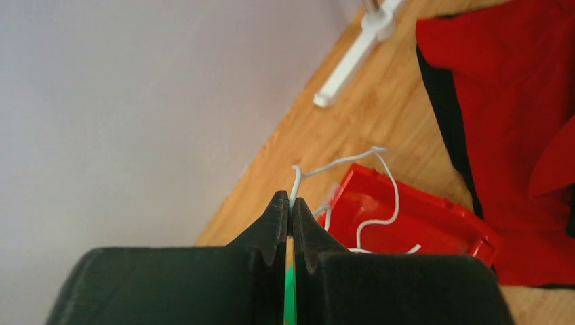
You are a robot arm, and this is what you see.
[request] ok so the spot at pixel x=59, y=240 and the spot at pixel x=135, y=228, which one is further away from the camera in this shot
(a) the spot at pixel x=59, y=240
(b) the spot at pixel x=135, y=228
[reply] (b) the spot at pixel x=135, y=228
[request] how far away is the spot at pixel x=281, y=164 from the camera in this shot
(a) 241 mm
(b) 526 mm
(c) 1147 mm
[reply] (b) 526 mm
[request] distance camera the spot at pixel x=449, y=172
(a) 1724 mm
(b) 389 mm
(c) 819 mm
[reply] (b) 389 mm
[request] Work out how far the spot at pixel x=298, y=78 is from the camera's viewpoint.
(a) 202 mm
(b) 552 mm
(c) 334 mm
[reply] (b) 552 mm
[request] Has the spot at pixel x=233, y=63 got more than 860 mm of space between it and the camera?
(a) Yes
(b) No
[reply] (b) No
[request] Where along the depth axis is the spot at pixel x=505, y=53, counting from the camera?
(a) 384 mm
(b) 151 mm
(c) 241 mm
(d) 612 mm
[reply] (a) 384 mm
